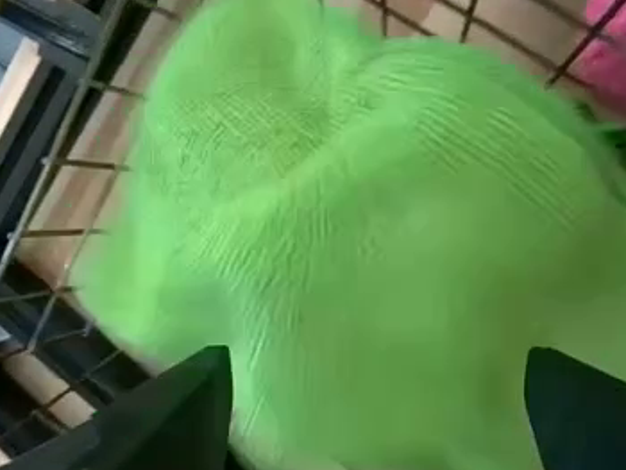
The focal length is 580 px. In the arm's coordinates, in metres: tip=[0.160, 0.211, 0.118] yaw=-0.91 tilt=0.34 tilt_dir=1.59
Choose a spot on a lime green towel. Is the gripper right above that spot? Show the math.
Lime green towel: at (403, 256)
Where the gripper would land: (418, 324)
Gap right in the picture ≈ -0.004 m
Gap up in the picture ≈ 0.018 m
Picture right, in the arm's axes = (cos(yaw), sin(yaw)) = (cos(-0.91), sin(-0.91)) = (0.614, -0.790)
Picture up, in the arm's axes = (-sin(yaw), cos(yaw)) = (0.790, 0.614)
Move = gap right × picture right + gap up × picture up = -0.004 × (0.614, -0.790) + 0.018 × (0.790, 0.614) = (0.012, 0.014) m
Goal = tip + move = (0.160, 0.211) + (0.012, 0.014) = (0.172, 0.225) m
Distance to move = √(0.012² + 0.014²) = 0.018 m
Lined up (within 0.02 m)? 0.018 < 0.02, so yes
